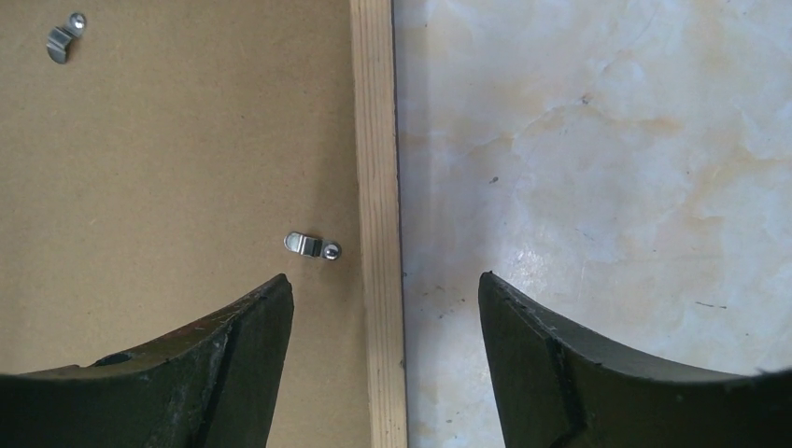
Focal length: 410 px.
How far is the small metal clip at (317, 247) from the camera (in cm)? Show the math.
Physical size ≈ 2.4 cm
Edge pixels: (284, 239), (340, 253)
Apparent size = sqrt((340 - 284)^2 + (253 - 239)^2) = 58 px
Distance from the camera = focal length * physical size / apparent size = 410 * 2.4 / 58 = 17.0 cm
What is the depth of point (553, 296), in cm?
17.0
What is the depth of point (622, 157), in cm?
16.0
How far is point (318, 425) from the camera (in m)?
0.17
